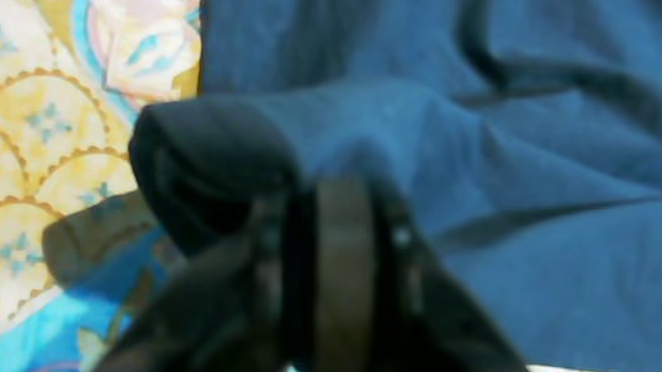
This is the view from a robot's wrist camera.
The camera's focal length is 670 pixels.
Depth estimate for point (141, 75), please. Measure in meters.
0.220 meters
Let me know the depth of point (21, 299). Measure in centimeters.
18.8 centimeters
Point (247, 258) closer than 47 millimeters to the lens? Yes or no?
No
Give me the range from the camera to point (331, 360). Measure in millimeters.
101 millimeters
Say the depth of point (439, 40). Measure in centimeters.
24.9 centimeters
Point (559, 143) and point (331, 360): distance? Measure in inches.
7.0 inches
